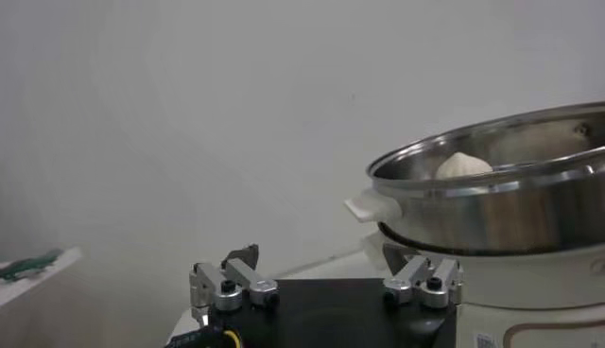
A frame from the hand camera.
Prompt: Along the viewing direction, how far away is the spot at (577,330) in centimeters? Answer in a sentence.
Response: The distance from the camera to the spot at (577,330) is 25.5 centimeters.

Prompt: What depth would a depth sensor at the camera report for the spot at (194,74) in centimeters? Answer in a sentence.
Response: In camera coordinates, the spot at (194,74) has a depth of 60.4 centimeters.

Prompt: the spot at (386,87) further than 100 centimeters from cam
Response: No

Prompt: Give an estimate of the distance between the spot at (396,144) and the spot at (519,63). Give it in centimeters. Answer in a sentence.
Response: Measured in 3D, the distance from the spot at (396,144) to the spot at (519,63) is 31.0 centimeters.

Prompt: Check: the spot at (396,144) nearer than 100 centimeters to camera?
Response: Yes

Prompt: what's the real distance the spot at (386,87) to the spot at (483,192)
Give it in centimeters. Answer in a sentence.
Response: The Euclidean distance from the spot at (386,87) to the spot at (483,192) measures 43.5 centimeters.

